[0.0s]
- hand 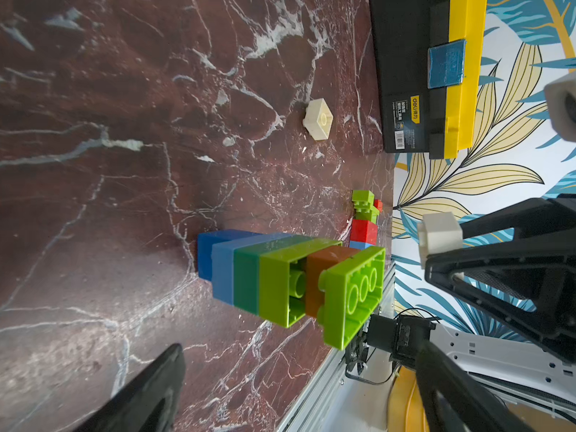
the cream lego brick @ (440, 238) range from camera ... 0.142 m
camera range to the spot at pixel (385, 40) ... 0.462 m
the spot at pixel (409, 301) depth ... 0.780 m
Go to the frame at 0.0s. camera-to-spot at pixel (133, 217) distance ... 0.153 m
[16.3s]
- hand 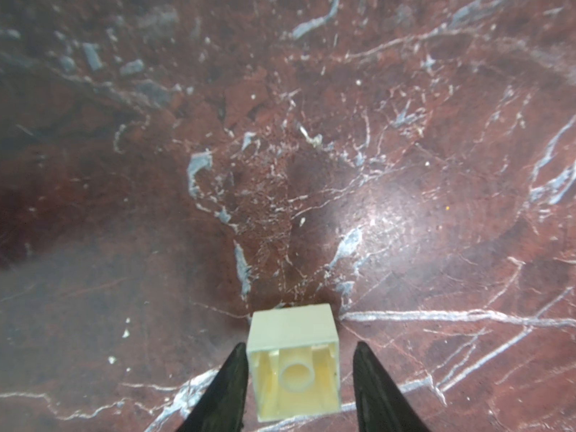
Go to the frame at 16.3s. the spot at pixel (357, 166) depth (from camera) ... 0.089 m
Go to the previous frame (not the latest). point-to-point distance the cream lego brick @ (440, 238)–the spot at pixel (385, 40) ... 0.472 m
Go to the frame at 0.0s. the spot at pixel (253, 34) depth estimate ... 0.221 m
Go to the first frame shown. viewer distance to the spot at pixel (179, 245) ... 0.178 m
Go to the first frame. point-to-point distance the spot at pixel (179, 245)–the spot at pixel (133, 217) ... 0.035 m
